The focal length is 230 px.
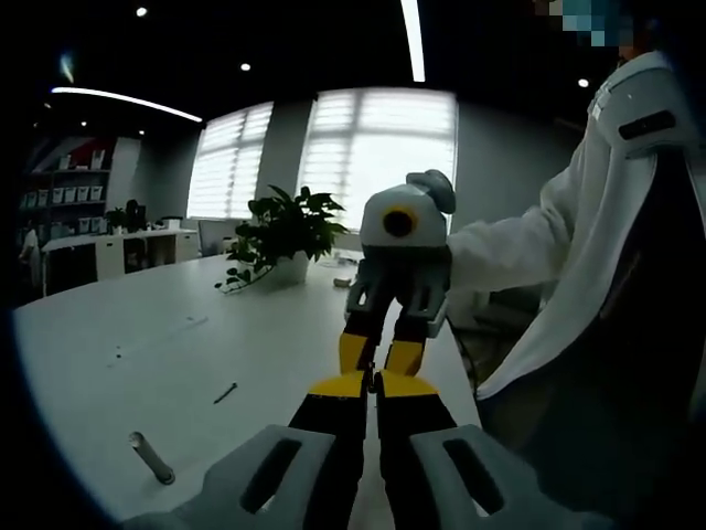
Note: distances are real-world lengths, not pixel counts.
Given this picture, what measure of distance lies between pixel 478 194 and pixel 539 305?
127.7 cm

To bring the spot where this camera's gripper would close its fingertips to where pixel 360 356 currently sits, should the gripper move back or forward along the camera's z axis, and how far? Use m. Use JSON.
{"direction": "forward", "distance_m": 0.037}

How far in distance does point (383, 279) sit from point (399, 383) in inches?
4.56

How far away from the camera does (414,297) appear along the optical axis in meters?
0.185

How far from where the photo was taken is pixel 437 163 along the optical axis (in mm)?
2247

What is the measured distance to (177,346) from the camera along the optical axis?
12.27 inches

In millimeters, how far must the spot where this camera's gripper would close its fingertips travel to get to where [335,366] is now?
291

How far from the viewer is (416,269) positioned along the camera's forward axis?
0.206 meters

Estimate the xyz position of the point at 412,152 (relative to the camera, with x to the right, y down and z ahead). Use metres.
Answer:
(0.481, -1.260, 2.280)

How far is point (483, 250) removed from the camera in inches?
10.39

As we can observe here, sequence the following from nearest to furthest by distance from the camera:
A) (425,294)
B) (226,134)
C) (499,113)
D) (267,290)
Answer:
1. (425,294)
2. (267,290)
3. (499,113)
4. (226,134)

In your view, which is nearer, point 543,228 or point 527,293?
point 543,228

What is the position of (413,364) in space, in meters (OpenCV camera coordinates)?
(0.030, 0.062, 0.142)

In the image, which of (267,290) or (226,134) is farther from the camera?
(226,134)

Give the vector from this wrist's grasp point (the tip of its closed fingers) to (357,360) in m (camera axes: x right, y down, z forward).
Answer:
(-0.010, 0.003, 0.035)

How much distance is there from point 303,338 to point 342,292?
374 mm

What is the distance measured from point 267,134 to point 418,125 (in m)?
1.950

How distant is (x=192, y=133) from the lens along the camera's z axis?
293.0 cm

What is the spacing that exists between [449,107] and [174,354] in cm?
299.3

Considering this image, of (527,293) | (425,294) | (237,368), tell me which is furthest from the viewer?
(527,293)

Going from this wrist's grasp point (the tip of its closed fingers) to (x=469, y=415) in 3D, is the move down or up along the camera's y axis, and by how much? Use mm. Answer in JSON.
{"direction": "down", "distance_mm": 156}

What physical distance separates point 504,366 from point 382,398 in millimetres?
301

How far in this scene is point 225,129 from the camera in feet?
9.170

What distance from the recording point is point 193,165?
2.982m

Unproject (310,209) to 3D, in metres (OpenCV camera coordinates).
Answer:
(-0.210, -0.221, 0.822)

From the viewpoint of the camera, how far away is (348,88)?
2262mm

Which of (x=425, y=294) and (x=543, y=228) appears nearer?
(x=425, y=294)
